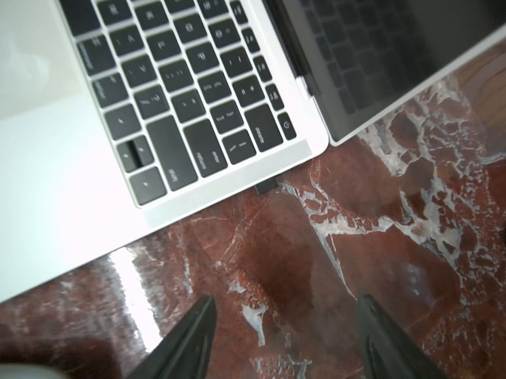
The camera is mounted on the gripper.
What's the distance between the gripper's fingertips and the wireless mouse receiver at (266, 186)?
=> ~6.8 centimeters
